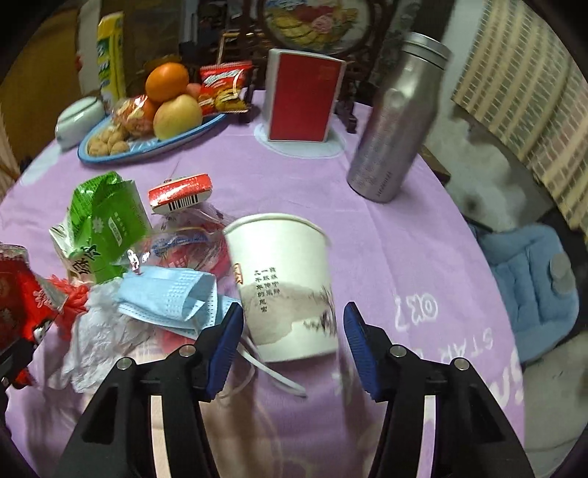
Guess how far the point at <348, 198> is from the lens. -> 26.0 cm.
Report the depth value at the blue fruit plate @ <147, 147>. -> 23.7 cm.
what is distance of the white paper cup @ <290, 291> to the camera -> 12.0 cm.
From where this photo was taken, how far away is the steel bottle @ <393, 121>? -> 19.0 cm.
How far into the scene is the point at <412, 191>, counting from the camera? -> 29.5 cm.
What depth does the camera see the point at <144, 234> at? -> 16.8 cm.
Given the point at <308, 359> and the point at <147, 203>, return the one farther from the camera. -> The point at <147, 203>.
